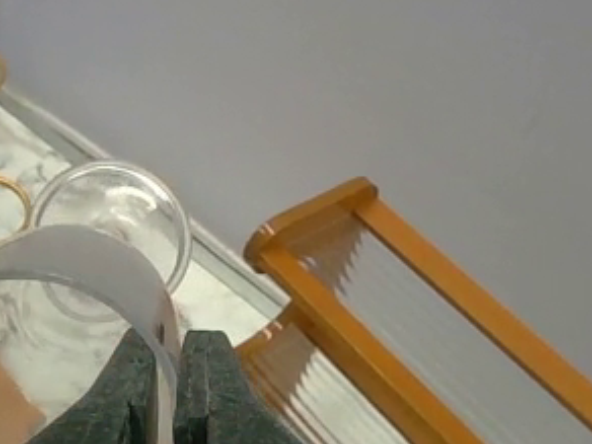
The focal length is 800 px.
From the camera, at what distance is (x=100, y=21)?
84.8cm

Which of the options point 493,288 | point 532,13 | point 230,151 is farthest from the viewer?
point 230,151

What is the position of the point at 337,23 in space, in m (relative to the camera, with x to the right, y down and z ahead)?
(0.033, -0.162, 0.665)

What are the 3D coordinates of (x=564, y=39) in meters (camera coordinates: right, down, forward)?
(0.179, -0.122, 0.560)

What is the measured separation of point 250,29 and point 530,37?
0.257m

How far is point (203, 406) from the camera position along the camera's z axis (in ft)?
0.332

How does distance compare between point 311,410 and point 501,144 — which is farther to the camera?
point 311,410

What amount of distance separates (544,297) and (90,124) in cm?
55.9

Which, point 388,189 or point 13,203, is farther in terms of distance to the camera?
point 13,203

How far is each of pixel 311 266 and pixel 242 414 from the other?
41.8cm

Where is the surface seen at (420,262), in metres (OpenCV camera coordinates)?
(0.077, 0.026, 0.511)

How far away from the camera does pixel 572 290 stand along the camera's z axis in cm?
64.9

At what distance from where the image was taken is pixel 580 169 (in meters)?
0.596

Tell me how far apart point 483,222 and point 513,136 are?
0.274 feet

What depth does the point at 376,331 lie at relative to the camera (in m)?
0.533

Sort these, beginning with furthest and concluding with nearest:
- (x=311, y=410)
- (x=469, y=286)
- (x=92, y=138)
(x=92, y=138) → (x=311, y=410) → (x=469, y=286)

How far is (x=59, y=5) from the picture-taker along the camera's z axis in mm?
876

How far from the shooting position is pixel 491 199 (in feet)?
2.149

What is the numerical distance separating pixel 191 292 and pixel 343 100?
10.59 inches

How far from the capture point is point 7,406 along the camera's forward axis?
0.168 meters

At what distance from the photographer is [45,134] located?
37.56 inches

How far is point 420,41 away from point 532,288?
22.0 centimetres

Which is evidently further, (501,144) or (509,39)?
(501,144)
